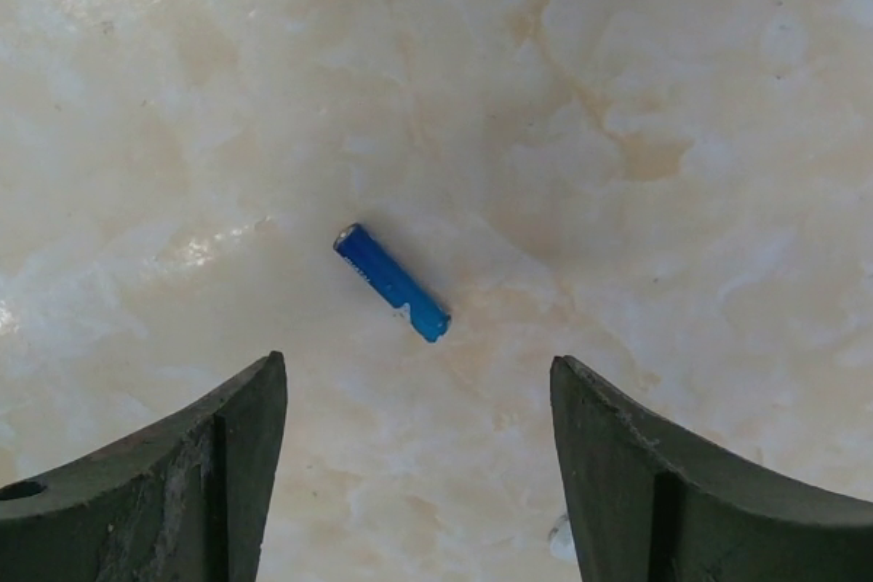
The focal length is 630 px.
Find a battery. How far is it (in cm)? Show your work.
Position in the image: (393, 282)
Edge pixels: (343, 232), (444, 333)
Span in the image = sqrt((444 - 343)^2 + (333 - 232)^2) = 143 px
Actual span ≈ 4.4 cm
Depth = focal length * actual span / span in the image = 630 * 4.4 / 143 = 19.4 cm
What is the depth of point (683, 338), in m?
0.209
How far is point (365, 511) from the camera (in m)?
0.232
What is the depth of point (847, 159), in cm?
18.5
